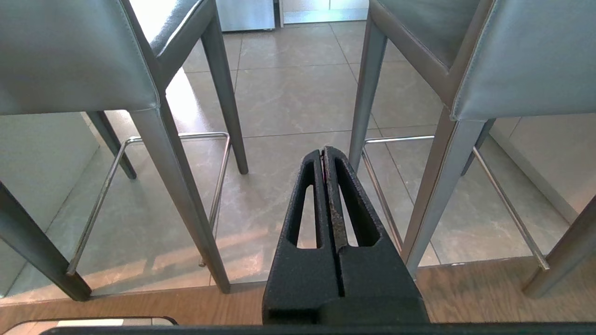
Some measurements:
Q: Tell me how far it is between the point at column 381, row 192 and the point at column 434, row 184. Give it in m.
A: 0.555 m.
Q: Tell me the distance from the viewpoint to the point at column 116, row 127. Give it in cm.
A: 128.3 cm.
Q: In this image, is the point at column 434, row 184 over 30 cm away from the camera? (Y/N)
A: Y.
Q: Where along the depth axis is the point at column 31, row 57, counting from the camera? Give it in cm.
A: 32.5 cm.
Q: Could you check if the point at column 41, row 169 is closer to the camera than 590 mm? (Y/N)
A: N.
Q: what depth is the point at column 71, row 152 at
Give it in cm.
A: 102.2 cm.
